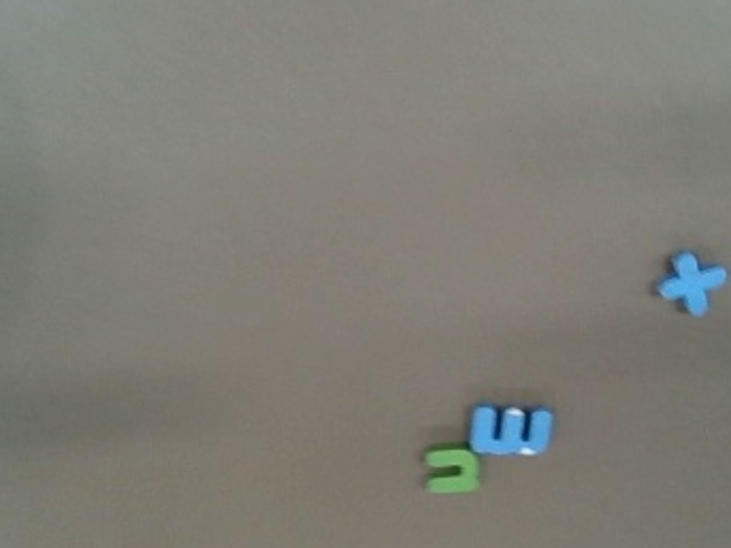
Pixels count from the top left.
Judging by eye, point column 143, row 103 is 357mm from the camera.
The range from the camera to point column 356, row 297 is 379mm.
The range from the camera to point column 226, row 427 is 394mm.
The depth of point column 275, row 182 is 365mm.
The distance from the camera to point column 15, row 523 is 408mm.
distance from point column 408, row 120 to point column 226, row 427 is roughly 166mm
